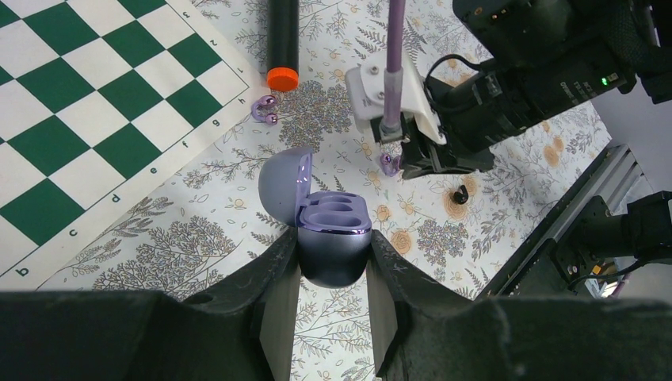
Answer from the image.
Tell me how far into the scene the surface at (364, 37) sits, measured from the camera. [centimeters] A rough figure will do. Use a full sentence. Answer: The surface at (364, 37) appears at a camera distance of 45 centimeters.
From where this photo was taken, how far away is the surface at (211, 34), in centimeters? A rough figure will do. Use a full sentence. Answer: From the lens, the surface at (211, 34) is about 35 centimeters away.
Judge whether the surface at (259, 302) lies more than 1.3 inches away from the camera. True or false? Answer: true
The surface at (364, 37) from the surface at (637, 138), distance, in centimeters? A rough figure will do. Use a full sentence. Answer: The actual distance between the surface at (364, 37) and the surface at (637, 138) is close to 64 centimeters.
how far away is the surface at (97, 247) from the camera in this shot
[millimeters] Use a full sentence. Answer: The distance from the camera to the surface at (97, 247) is 262 millimeters.
